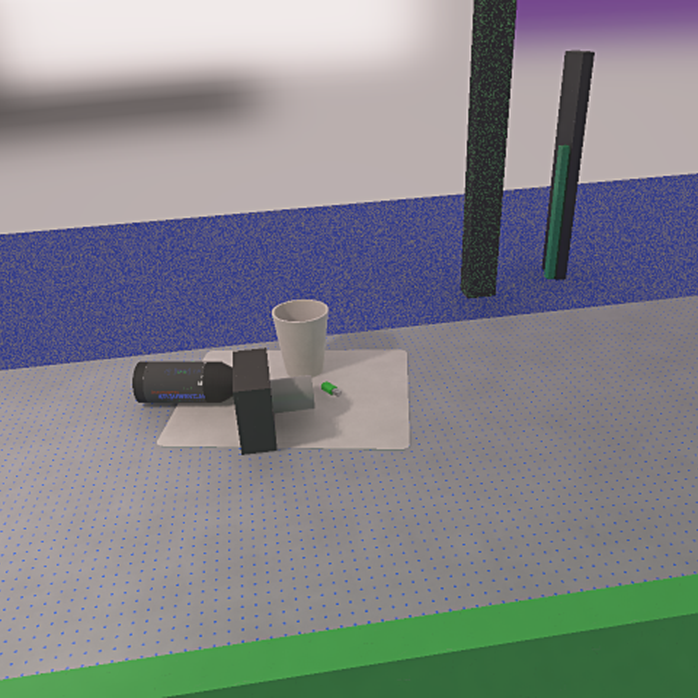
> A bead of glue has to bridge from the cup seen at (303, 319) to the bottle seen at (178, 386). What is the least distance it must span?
6 centimeters
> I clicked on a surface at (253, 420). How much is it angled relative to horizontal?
90 degrees
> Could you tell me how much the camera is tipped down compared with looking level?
27 degrees
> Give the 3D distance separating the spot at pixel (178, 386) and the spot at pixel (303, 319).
22 centimeters
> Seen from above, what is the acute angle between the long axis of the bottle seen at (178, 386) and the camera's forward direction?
86 degrees
